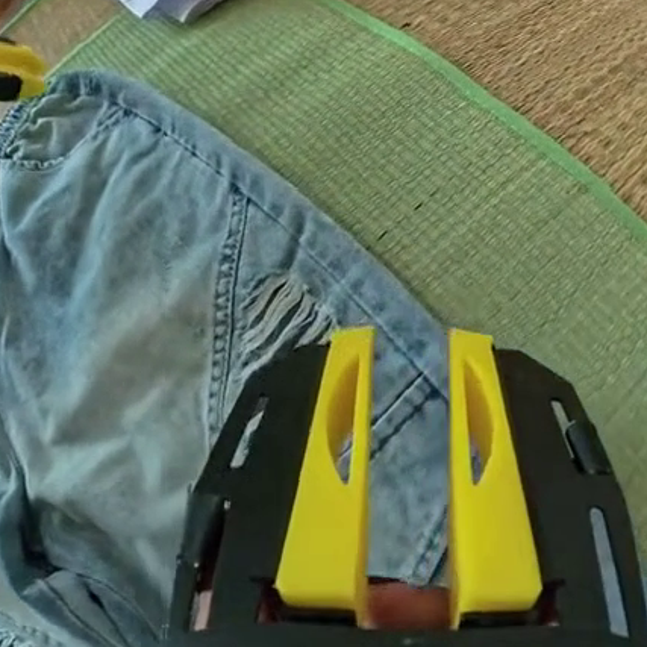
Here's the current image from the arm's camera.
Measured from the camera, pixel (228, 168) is 29.8 centimetres away.
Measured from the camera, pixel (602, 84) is 25.5 centimetres away.
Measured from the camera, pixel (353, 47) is 31.5 centimetres away.
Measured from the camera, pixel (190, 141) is 31.3 centimetres away.
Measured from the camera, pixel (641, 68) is 24.9 centimetres away.
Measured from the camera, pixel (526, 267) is 24.0 centimetres away.
